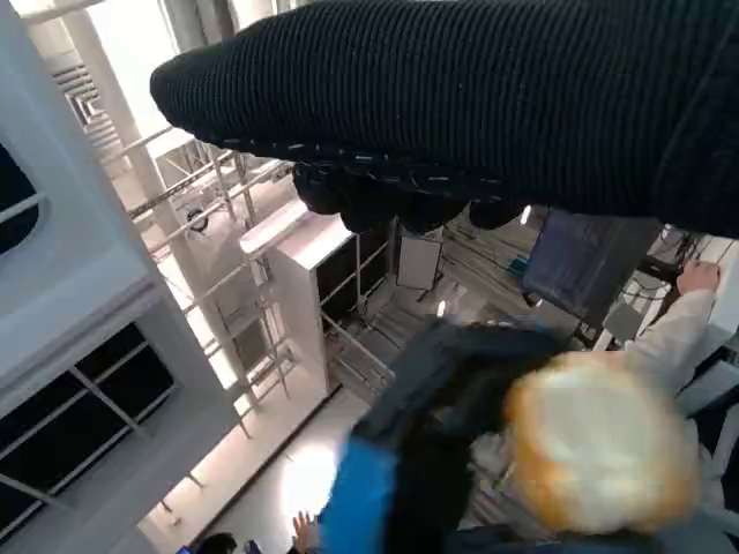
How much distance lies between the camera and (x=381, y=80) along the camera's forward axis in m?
0.077

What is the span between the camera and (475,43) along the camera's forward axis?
7.3cm

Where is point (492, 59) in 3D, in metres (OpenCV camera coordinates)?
(0.019, -0.033, 0.072)

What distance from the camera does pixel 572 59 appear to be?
6.8 centimetres

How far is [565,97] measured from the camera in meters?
0.069

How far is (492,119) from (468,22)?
1.6 centimetres

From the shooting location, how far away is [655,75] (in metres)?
0.062

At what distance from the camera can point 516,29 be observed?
0.070 m

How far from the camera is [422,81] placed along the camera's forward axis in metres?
0.076

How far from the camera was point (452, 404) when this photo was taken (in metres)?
0.159

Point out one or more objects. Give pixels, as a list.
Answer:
- bread [596, 446]

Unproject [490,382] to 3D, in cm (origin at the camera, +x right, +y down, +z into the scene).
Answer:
(4.2, 3.7, 15.9)
